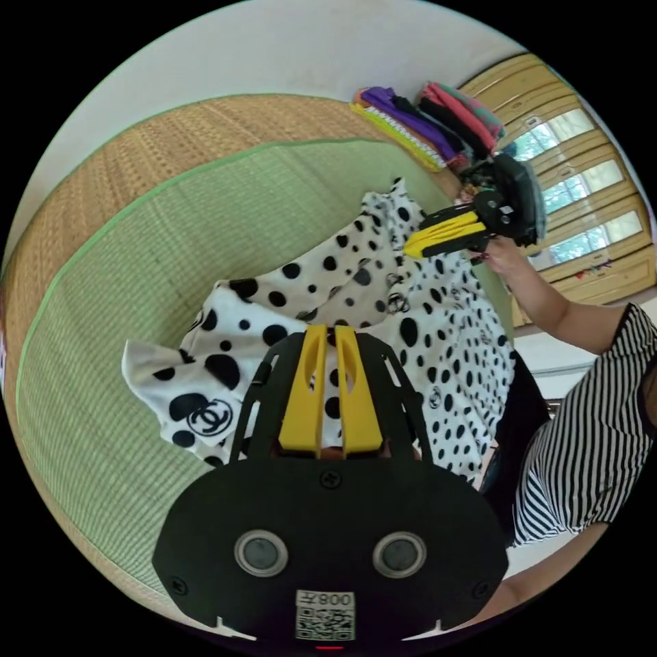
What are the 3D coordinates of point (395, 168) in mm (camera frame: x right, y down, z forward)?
(147, -384, 332)

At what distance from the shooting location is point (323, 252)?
200 mm

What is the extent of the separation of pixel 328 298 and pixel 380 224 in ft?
0.518

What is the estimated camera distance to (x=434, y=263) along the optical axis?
294 mm

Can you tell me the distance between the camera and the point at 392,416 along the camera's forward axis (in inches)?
2.77

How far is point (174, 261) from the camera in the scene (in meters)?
0.135

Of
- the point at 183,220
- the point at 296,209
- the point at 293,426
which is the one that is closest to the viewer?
the point at 293,426

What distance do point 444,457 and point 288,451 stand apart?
1.033ft

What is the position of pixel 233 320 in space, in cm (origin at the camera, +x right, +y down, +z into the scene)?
(-7.6, -1.1, 13.8)

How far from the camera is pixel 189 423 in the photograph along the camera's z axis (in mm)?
110

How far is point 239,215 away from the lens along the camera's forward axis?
16.7 centimetres

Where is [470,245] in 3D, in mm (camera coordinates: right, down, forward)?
(173, -111, 188)

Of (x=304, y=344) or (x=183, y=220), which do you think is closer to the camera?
(x=304, y=344)

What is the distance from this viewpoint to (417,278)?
266 millimetres

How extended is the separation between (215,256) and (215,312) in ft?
0.211

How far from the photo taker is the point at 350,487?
45mm

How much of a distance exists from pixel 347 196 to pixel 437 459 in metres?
0.424

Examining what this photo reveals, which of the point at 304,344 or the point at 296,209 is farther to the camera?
the point at 296,209

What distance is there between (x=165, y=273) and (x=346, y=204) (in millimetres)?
237

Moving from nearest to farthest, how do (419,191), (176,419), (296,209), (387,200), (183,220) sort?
(176,419), (183,220), (296,209), (387,200), (419,191)

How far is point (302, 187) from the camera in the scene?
0.680 feet

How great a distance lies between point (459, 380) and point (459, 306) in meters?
0.135

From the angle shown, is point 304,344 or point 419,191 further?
point 419,191
